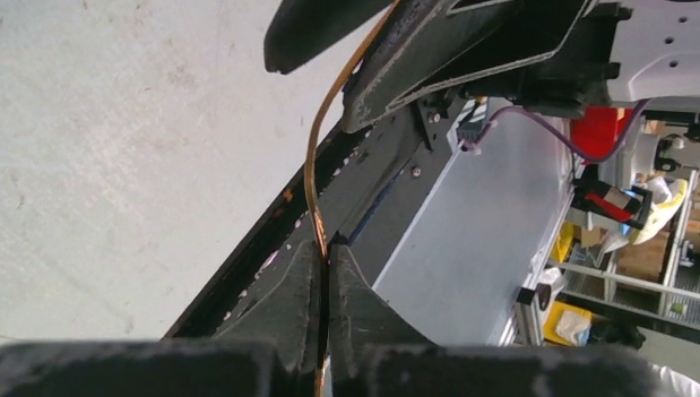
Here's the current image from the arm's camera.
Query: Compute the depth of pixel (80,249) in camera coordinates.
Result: 23.0 cm
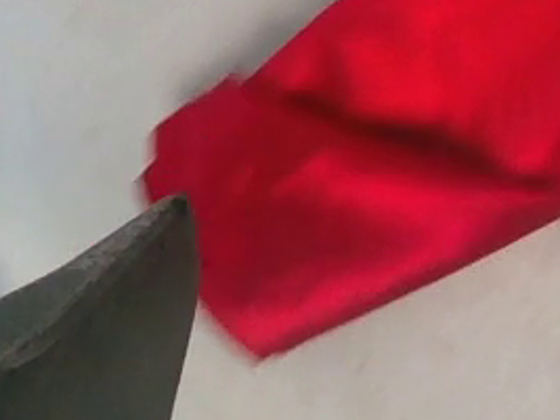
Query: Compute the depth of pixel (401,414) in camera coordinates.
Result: 31.6 cm
